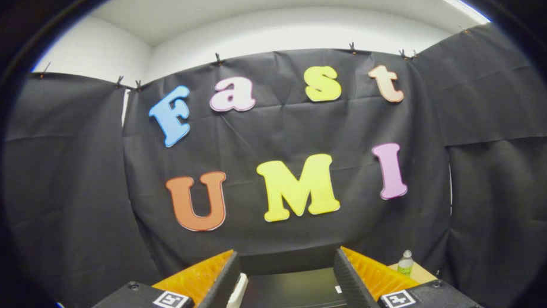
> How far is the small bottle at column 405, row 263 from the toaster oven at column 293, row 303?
The real-world distance between the small bottle at column 405, row 263 and the toaster oven at column 293, row 303 is approximately 460 millimetres.
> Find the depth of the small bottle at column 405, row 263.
From where the picture was taken, the small bottle at column 405, row 263 is about 482 millimetres away.
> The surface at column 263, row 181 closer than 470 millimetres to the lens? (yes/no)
no
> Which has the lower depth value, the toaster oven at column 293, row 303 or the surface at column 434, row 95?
From the camera's viewpoint, the closer of the toaster oven at column 293, row 303 and the surface at column 434, row 95 is the toaster oven at column 293, row 303.
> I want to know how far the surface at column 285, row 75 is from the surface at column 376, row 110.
The surface at column 285, row 75 and the surface at column 376, row 110 sit about 547 millimetres from each other.
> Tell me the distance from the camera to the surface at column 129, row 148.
Along the camera's viewing axis, the surface at column 129, row 148 is 877 millimetres out.
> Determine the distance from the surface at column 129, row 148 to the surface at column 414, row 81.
The actual distance between the surface at column 129, row 148 and the surface at column 414, row 81 is close to 1831 millimetres.
